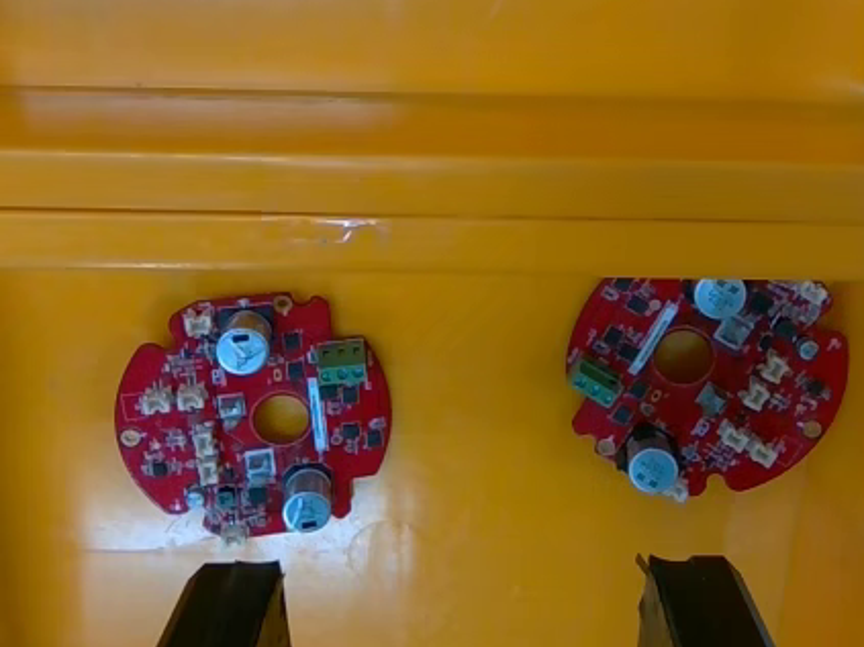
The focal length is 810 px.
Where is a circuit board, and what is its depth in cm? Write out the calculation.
Position in the image: (182, 423)
Edges: (118, 430), (390, 400)
Apparent size = sqrt((390 - 118)^2 + (430 - 400)^2) = 274 px
Actual size: about 9.1 cm
Distance = focal length * actual size / apparent size = 810 * 9.1 / 274 = 26.9 cm
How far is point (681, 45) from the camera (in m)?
0.246
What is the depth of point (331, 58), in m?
0.247
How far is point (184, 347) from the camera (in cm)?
26.1
